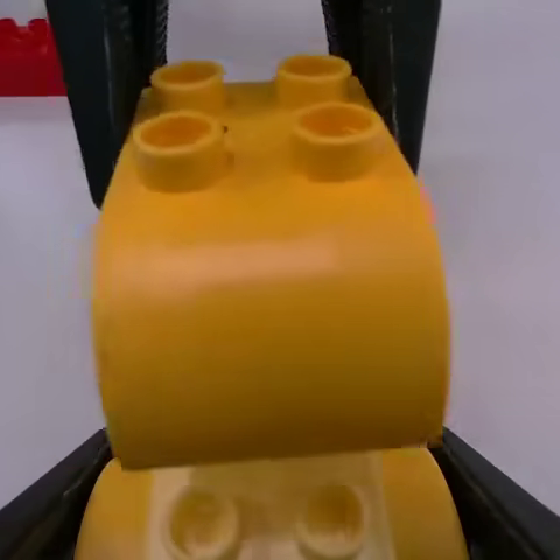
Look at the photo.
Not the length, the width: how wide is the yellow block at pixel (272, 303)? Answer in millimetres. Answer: About 34 mm.
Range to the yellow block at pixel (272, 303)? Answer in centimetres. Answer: About 4.4 cm.
